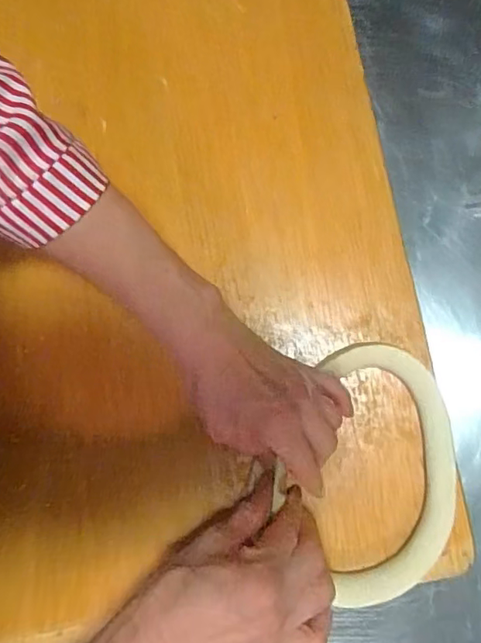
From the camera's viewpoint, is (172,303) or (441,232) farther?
(441,232)

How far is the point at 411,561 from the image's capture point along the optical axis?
1.264 feet

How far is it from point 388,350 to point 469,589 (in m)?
0.180

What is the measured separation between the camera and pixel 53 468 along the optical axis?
0.446 meters

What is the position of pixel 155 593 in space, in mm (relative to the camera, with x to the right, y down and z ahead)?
(-46, 151, 335)

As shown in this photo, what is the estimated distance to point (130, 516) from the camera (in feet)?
1.430

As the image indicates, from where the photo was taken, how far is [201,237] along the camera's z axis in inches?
17.92

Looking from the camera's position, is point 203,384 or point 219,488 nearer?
point 203,384

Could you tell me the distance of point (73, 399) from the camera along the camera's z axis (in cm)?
44.7

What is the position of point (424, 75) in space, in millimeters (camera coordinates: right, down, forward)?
(176, -235, 449)

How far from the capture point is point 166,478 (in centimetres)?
43.6

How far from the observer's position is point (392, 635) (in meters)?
0.406

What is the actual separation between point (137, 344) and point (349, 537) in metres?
0.220

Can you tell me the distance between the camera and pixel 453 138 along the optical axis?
43.9cm

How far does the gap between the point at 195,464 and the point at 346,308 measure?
0.562 feet

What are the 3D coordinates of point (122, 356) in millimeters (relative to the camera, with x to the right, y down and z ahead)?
(-93, 24, 443)

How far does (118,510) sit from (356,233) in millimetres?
288

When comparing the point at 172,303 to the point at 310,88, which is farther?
the point at 310,88

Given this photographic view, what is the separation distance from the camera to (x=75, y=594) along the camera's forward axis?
1.407ft

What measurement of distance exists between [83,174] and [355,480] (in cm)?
30.0

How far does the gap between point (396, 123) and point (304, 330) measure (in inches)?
8.34
